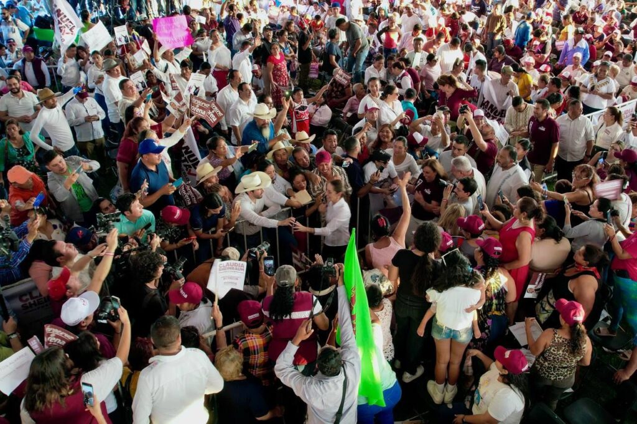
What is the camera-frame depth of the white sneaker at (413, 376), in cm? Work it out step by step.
Edges: (401, 379), (424, 370)
Real span parallel to the image plane ≈ 22.7 cm
Span in pixels = √((424 − 401)² + (379 − 370)²) = 25 px
Focal length ≈ 500 px
Distance = focal length × real span / span in pixels = 500 × 22.7 / 25 = 454.0 cm
